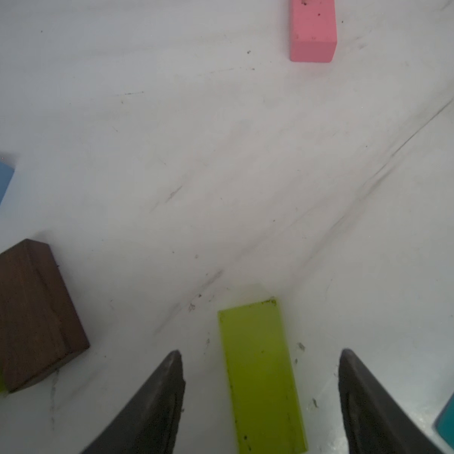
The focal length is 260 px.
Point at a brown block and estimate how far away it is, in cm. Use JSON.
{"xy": [24, 310], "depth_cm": 12.0}
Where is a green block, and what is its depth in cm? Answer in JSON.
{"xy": [262, 373], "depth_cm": 11.6}
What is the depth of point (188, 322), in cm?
13.3
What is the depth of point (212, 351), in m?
0.130
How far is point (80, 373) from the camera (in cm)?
12.7
